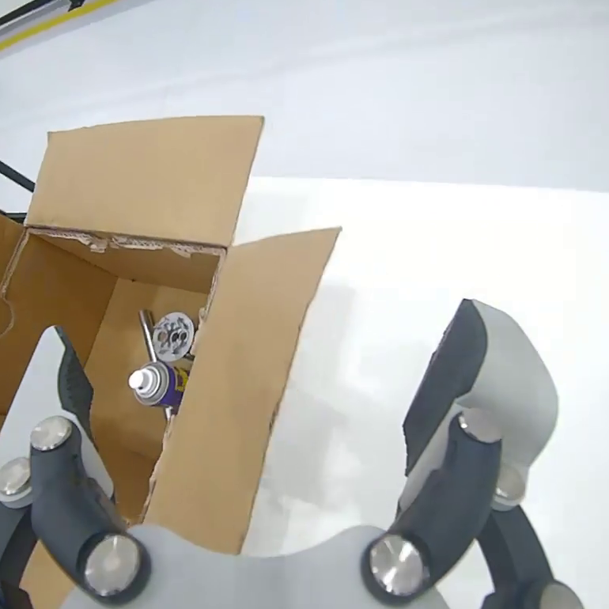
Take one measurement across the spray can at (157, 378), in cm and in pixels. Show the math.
Physical size ≈ 4.0 cm
Edge pixels: (150, 405), (162, 363)
Apparent size = √((162 - 150)² + (405 - 363)²) = 44 px
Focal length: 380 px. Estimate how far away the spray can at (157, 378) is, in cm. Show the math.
Depth = focal length · physical size / apparent size = 380 · 4.0 / 44 = 34.5 cm
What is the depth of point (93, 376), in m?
0.528
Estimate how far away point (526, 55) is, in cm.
108.8
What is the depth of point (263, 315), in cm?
24.2
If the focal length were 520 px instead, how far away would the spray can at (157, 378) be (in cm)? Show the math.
Depth = focal length · physical size / apparent size = 520 · 4.0 / 44 = 47.3 cm
